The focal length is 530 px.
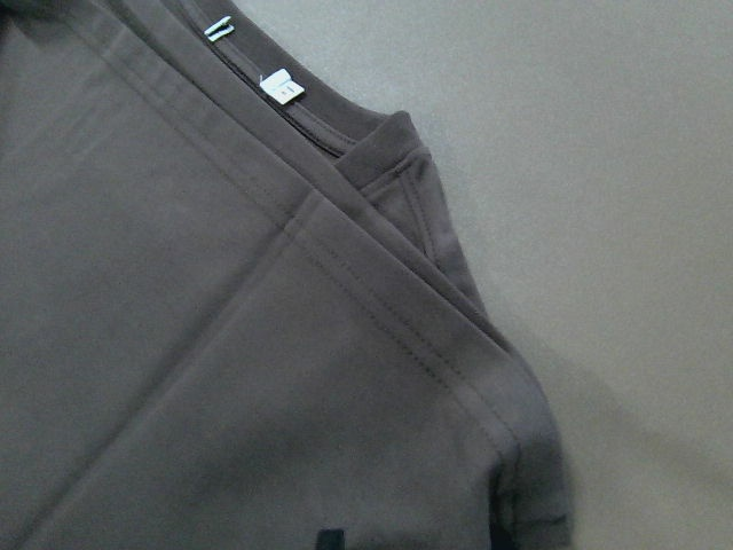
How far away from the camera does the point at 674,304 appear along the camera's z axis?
0.166 metres

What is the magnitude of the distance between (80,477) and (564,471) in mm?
168

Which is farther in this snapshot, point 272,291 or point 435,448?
point 272,291

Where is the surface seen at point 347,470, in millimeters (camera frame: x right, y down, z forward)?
(-7, 64, 171)

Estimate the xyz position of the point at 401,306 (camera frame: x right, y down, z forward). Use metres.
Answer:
(0.012, 0.012, 0.184)

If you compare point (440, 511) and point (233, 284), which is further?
point (233, 284)

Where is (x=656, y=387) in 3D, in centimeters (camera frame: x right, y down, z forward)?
(8.7, 3.4, 15.9)

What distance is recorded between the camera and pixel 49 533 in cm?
18.8

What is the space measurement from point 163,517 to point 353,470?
0.226 ft

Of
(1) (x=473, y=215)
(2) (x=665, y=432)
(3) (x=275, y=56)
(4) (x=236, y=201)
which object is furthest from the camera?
(3) (x=275, y=56)

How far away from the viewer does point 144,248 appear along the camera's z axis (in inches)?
8.78

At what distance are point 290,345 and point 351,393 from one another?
2.9 centimetres

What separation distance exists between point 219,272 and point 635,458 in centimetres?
15.7

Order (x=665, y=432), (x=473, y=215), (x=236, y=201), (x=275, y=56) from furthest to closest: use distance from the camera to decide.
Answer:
(x=275, y=56), (x=236, y=201), (x=473, y=215), (x=665, y=432)

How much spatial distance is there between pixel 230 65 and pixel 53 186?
0.101 m

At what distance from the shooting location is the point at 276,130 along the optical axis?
0.224m

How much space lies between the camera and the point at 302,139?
21.9 cm

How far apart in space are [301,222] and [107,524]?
12.7 centimetres

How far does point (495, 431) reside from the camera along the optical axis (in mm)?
163

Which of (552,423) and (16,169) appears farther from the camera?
(16,169)

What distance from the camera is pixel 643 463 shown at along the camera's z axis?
15.3 cm

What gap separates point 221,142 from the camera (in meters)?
0.231

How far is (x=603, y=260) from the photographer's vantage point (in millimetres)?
176
